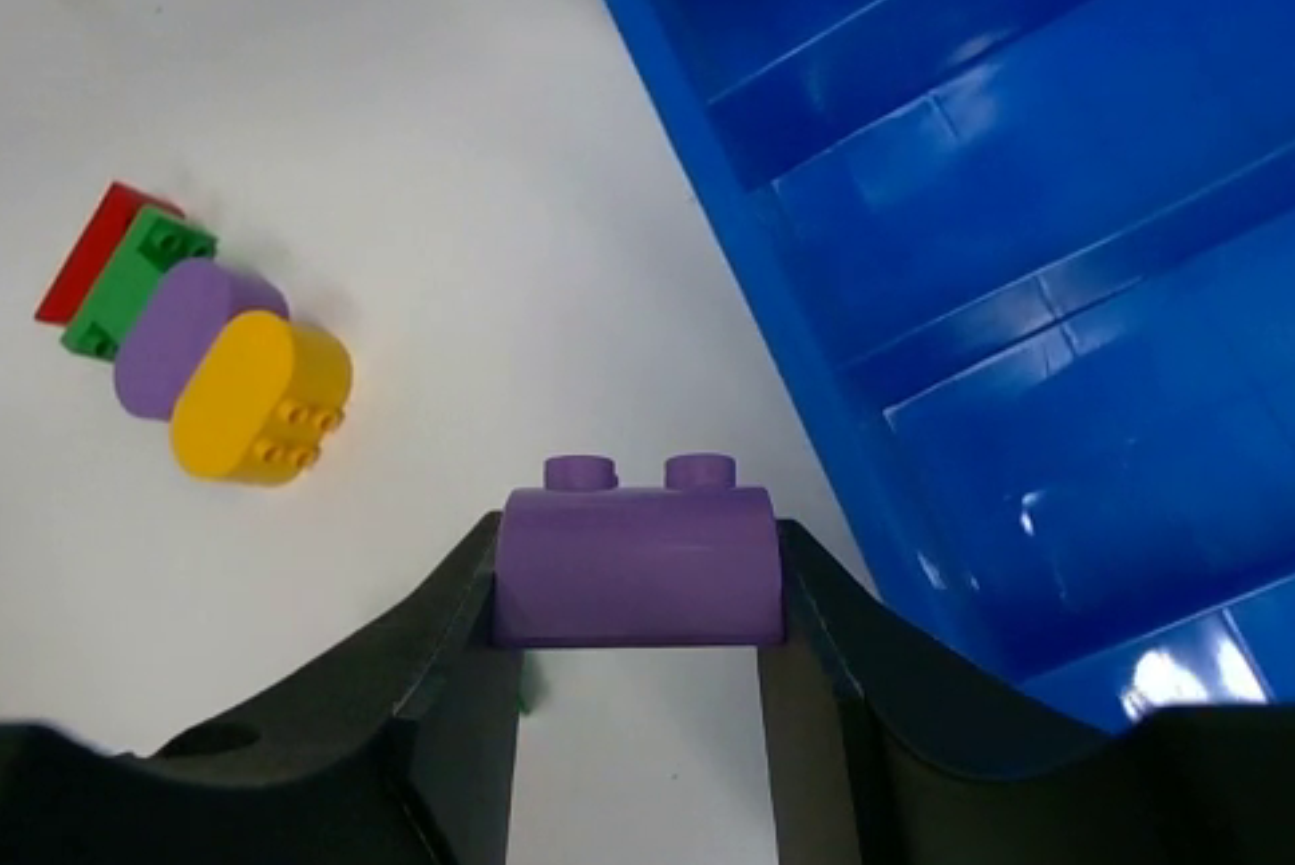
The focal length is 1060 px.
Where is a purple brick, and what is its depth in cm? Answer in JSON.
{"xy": [196, 295], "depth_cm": 37.8}
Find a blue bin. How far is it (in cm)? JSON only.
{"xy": [1087, 153], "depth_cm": 29.7}
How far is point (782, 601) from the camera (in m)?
0.116
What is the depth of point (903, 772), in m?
0.065
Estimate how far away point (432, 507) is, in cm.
36.1
